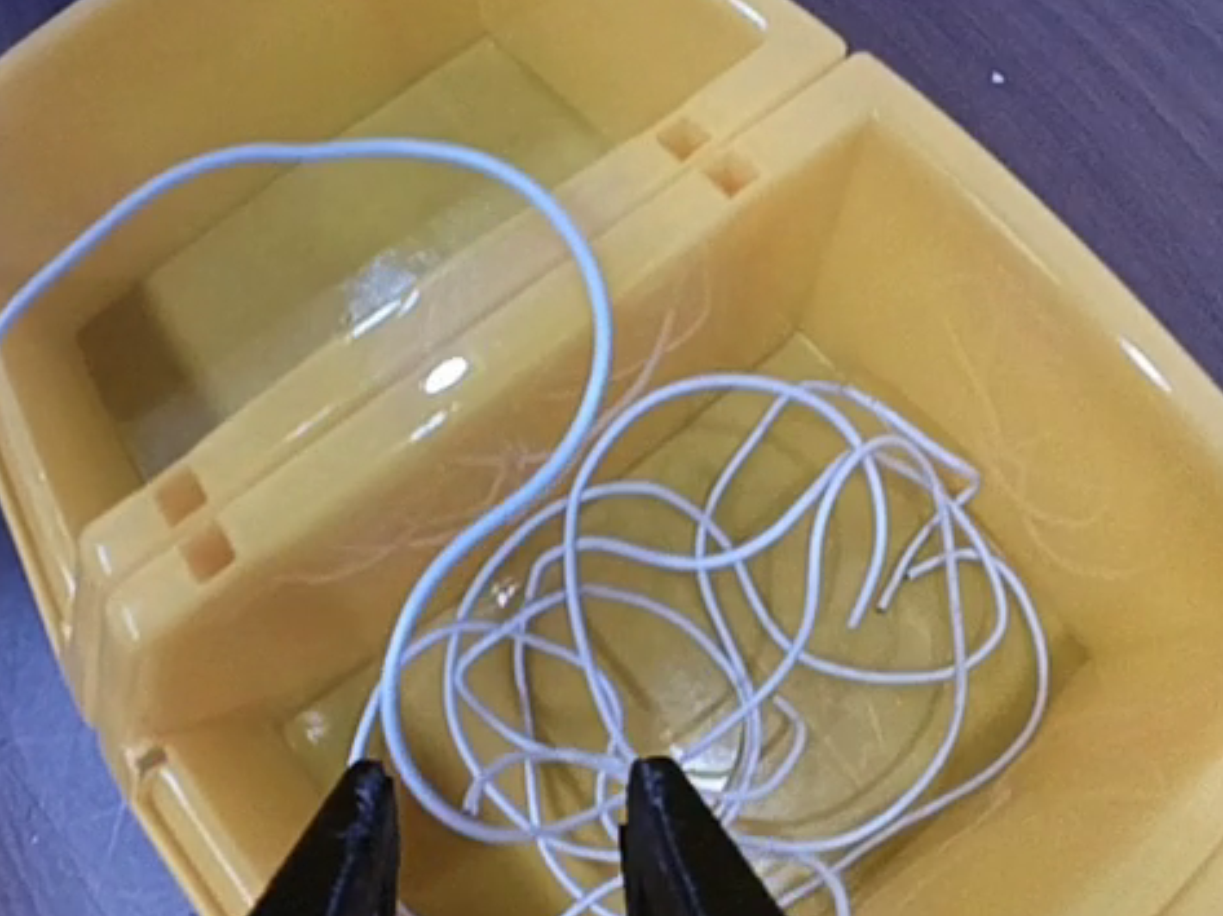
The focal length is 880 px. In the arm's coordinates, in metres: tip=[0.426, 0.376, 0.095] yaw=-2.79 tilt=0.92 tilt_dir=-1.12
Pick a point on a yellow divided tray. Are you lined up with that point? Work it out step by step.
Yellow divided tray: at (244, 423)
Where the gripper would land if lowered vertically: (562, 789)
Error right in the picture ≈ -0.035 m
Error up in the picture ≈ 0.049 m
Picture right, in the arm's axes = (cos(yaw), sin(yaw)) = (cos(-2.79), sin(-2.79)) = (-0.939, -0.344)
Picture up, in the arm's axes = (-sin(yaw), cos(yaw)) = (0.344, -0.939)
Move = error right × picture right + error up × picture up = -0.035 × (-0.939, -0.344) + 0.049 × (0.344, -0.939) = (0.050, -0.034) m
Target = tip + move = (0.426, 0.376) + (0.050, -0.034) = (0.476, 0.342) m
Distance to move = √(0.050² + (-0.034)²) = 0.060 m
Lined up (within 0.02 m)? 0.060 ≥ 0.02, so no
